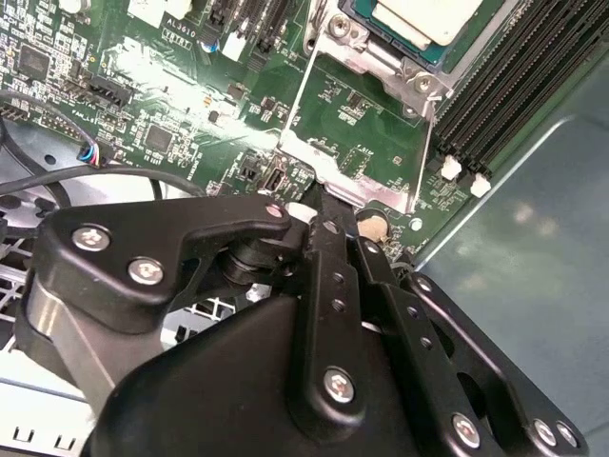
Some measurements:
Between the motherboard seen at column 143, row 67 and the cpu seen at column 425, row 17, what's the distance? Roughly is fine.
It's about 12 centimeters.

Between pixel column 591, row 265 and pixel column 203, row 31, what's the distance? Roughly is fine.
It's about 18 centimeters.

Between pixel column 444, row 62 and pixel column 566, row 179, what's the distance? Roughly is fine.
It's about 8 centimeters.

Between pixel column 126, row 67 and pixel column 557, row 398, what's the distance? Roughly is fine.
It's about 22 centimeters.

